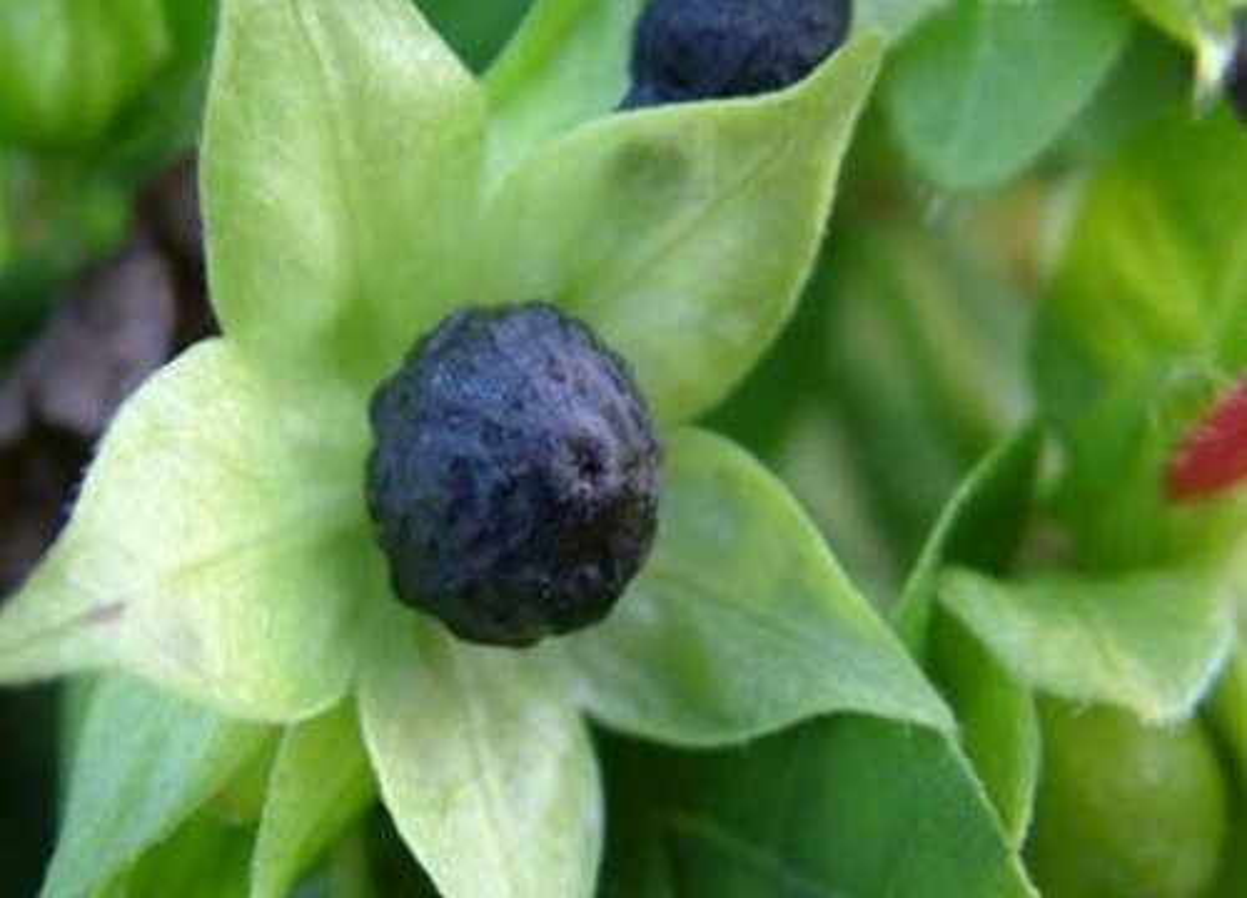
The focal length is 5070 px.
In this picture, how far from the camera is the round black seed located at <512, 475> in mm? 122
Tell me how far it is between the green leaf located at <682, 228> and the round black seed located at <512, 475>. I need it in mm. 9
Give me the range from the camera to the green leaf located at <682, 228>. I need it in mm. 127
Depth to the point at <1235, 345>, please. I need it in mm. 137
